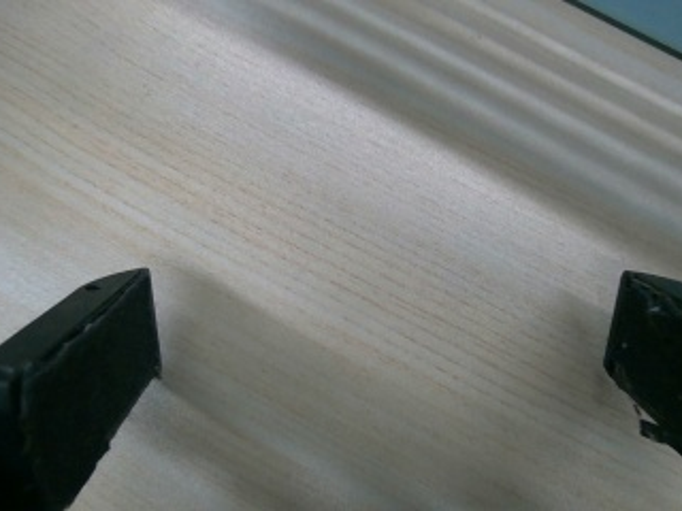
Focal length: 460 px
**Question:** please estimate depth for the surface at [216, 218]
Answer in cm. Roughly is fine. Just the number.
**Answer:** 11

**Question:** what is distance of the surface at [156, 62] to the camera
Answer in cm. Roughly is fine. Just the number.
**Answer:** 11

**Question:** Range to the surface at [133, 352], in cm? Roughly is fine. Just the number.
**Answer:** 8

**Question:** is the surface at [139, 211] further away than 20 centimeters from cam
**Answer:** no

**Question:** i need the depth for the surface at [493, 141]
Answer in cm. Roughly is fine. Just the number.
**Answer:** 11

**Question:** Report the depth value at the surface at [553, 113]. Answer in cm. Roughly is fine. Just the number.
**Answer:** 11

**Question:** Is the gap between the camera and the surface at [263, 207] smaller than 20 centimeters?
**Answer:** yes

